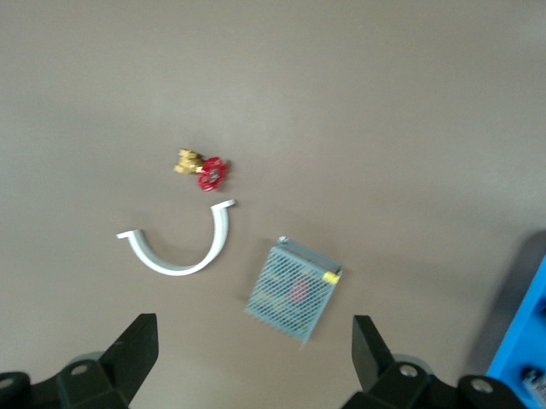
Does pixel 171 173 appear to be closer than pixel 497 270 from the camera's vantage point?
No

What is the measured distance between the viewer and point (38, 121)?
0.56m

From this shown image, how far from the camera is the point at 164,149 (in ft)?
1.69

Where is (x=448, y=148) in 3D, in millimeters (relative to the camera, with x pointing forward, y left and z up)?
(426, -224, 77)

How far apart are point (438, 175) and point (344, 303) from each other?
0.732ft

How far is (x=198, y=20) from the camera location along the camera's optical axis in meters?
0.47

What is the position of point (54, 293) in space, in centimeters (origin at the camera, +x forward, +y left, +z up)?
(60.4, 40.8, -15.8)

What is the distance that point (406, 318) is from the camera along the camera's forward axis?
1.543 feet

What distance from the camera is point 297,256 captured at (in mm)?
457

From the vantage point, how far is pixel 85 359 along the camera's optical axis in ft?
0.36

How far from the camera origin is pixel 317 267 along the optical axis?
0.45 meters

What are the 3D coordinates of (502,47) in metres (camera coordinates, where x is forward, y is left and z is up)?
(0.397, -0.275, 0.195)

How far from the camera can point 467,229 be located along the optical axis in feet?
1.43

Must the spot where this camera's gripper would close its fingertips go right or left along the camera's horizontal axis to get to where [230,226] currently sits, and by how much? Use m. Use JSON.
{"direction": "left", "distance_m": 0.059}

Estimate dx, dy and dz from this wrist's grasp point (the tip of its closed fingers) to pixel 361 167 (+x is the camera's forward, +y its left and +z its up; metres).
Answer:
(0.289, -0.128, 0.118)

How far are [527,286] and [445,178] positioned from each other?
0.18 metres

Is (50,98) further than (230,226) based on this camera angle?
Yes

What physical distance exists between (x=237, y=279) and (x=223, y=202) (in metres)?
0.13

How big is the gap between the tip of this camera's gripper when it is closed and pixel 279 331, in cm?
37.6

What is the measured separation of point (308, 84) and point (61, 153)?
42.7 centimetres

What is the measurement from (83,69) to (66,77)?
0.112ft

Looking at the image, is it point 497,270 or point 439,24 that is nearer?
point 439,24

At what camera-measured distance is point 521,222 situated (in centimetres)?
42.0

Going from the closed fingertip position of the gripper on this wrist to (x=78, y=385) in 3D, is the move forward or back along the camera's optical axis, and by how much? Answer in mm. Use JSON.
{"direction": "back", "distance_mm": 68}

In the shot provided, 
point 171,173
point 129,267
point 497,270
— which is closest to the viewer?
point 497,270

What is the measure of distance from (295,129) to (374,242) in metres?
0.19

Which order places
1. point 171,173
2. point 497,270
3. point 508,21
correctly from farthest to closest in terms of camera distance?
point 171,173
point 497,270
point 508,21
